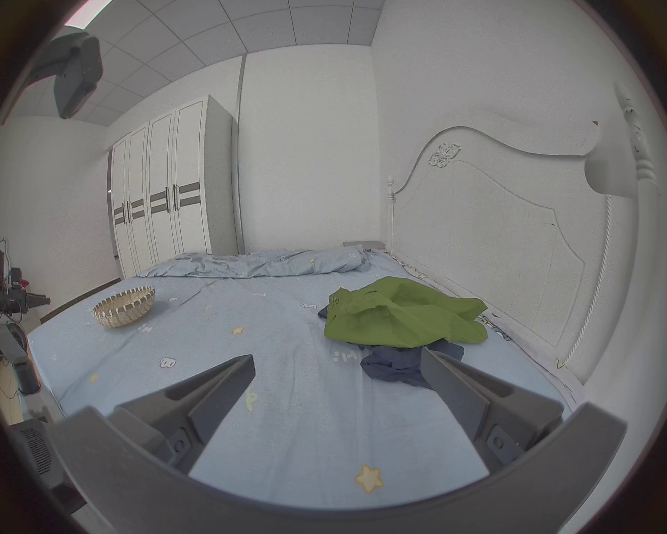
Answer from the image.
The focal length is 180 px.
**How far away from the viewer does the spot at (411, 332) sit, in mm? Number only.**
278

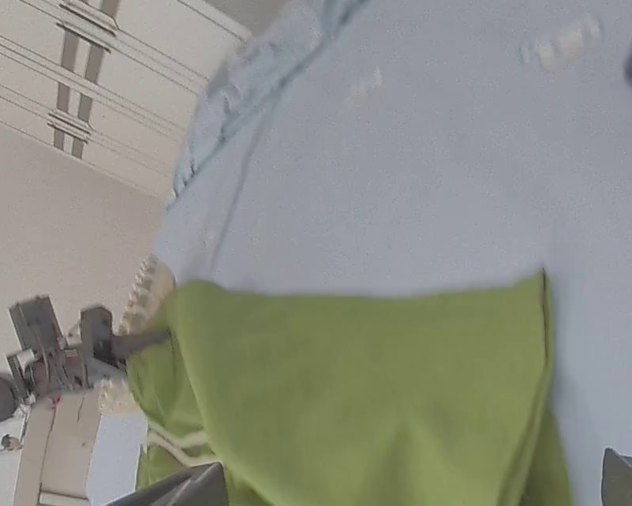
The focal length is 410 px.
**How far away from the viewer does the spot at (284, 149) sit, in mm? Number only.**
538

